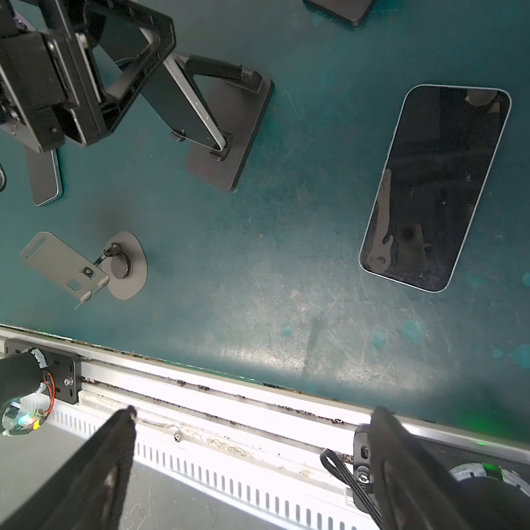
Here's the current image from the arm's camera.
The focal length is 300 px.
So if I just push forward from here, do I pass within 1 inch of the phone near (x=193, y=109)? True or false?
False
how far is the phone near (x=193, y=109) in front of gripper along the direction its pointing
19.3 centimetres
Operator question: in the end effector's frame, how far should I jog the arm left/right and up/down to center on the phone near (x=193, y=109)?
4.2 centimetres left, 7.8 centimetres up
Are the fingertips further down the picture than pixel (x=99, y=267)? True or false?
True
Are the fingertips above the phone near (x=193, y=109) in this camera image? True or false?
False
